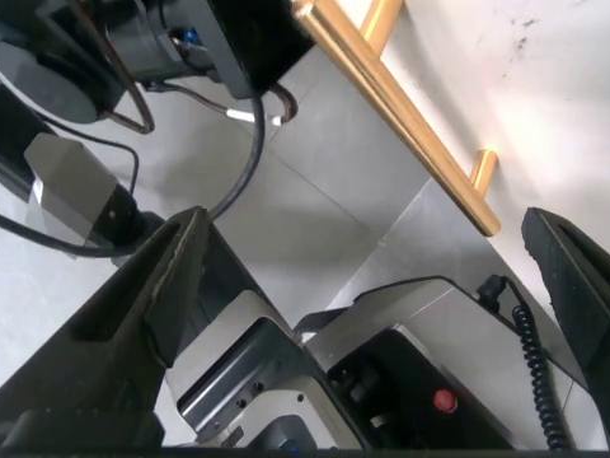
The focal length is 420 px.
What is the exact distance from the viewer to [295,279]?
906 millimetres

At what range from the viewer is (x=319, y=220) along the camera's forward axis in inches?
33.68

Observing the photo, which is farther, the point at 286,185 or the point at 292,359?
the point at 286,185

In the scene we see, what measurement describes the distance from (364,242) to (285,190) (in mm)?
247

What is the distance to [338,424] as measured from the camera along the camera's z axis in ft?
1.804

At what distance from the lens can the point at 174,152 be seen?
0.679 meters

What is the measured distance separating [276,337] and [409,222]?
1.489 ft

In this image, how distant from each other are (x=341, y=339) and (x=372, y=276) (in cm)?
21.8

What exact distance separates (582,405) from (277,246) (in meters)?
0.569

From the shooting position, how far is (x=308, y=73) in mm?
687

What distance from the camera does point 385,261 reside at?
904 mm

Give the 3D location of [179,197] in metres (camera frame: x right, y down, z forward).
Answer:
(-0.208, -0.052, 0.721)

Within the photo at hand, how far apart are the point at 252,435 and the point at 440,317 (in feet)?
1.257

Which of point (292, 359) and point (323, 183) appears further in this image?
point (323, 183)

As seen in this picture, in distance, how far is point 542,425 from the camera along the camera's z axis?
579mm

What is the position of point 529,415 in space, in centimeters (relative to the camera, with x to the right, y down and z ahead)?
(33.8, 28.1, 60.6)

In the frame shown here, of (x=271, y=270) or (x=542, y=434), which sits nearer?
(x=542, y=434)

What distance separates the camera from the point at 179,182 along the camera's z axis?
0.707 metres

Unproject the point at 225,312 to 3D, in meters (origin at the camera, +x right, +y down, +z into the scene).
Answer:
(-0.104, 0.111, 0.568)

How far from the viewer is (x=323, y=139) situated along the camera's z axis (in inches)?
29.99

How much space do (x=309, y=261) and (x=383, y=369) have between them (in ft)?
0.954
